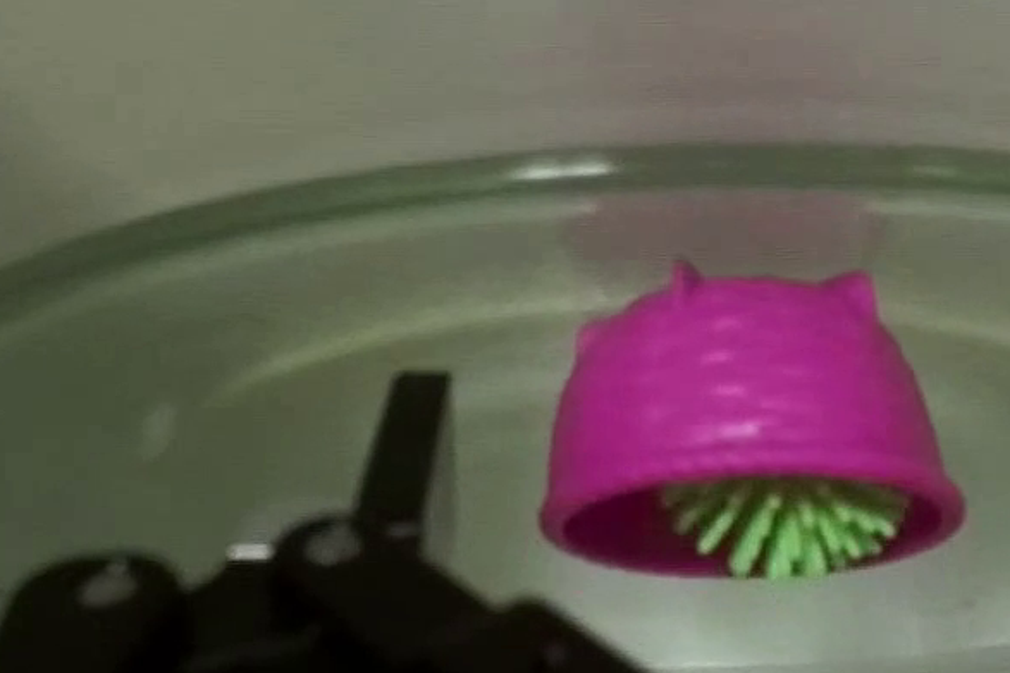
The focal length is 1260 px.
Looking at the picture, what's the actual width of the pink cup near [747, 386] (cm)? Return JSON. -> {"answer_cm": 5.4}
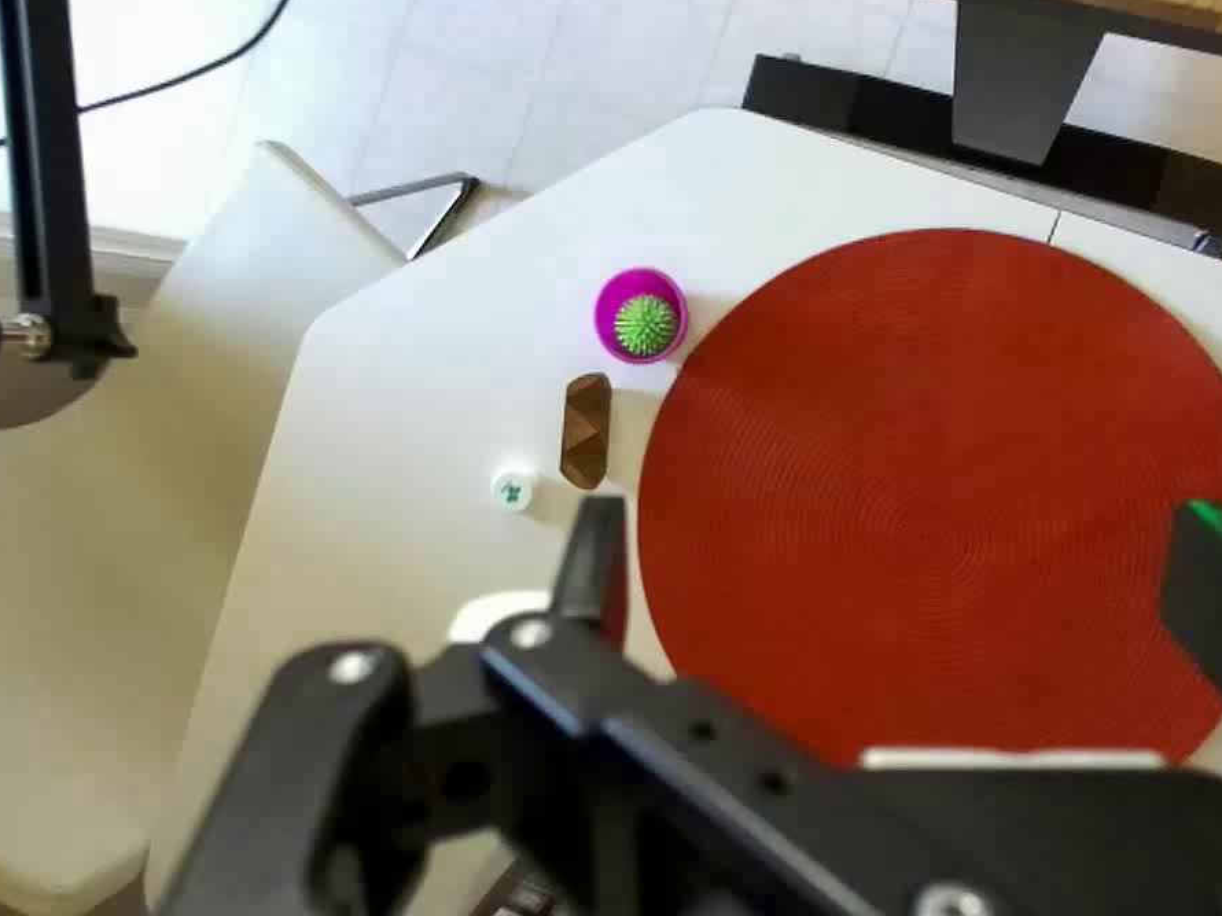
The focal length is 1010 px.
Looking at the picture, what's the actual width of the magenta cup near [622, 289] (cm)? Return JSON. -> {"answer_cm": 5.9}
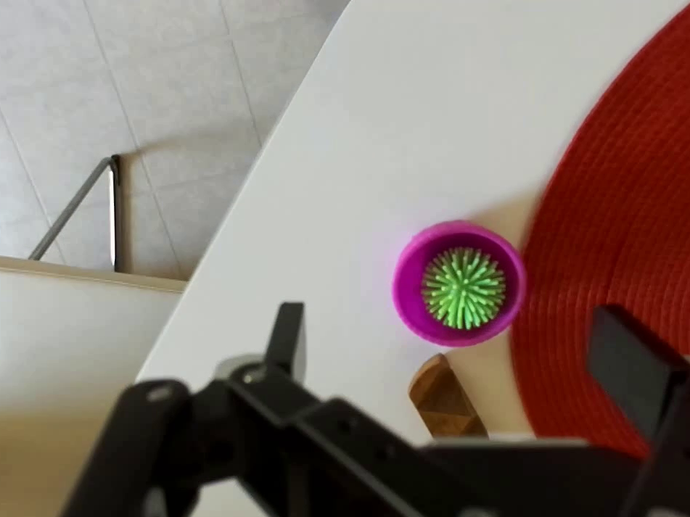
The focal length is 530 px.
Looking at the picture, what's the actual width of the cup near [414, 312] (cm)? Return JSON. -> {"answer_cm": 5.8}
